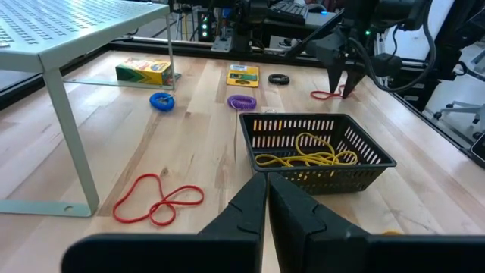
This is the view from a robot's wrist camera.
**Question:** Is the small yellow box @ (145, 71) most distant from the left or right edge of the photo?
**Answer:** right

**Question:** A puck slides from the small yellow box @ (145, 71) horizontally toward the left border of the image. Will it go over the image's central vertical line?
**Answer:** no

